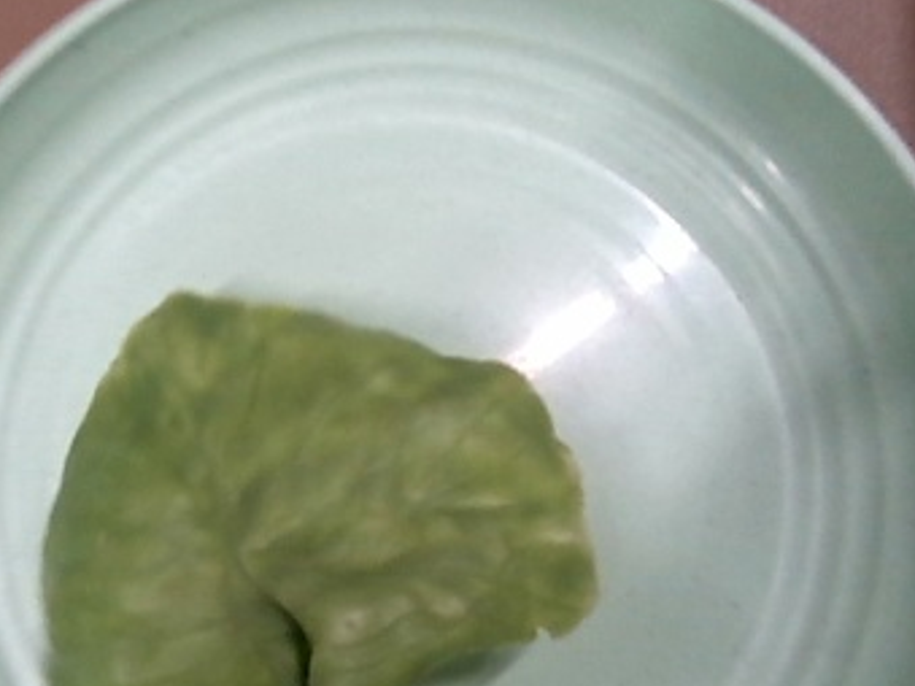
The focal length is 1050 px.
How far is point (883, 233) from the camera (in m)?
0.190
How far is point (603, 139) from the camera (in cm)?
19.9
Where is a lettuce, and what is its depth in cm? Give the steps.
Position in the image: (300, 555)
Endpoints: (53, 515), (522, 644)
Span in the image = sqrt((522 - 53)**2 + (644 - 515)**2) = 486 px
True span ~ 7.9 cm
Distance from the camera = focal length * true span / span in the image = 1050 * 7.9 / 486 = 17.1 cm
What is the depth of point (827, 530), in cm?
18.7
